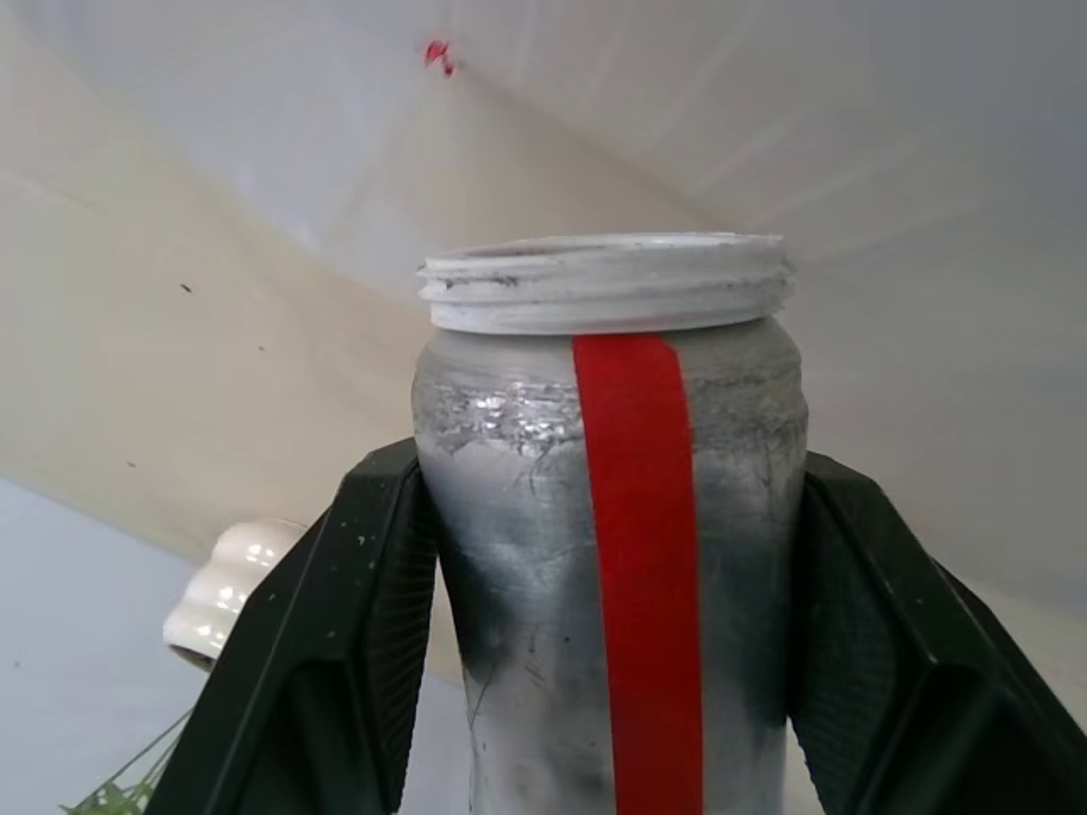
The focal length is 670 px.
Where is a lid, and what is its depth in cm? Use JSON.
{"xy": [642, 281], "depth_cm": 6.5}
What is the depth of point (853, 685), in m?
0.064
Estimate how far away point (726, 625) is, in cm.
7.0
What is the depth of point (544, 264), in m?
0.066
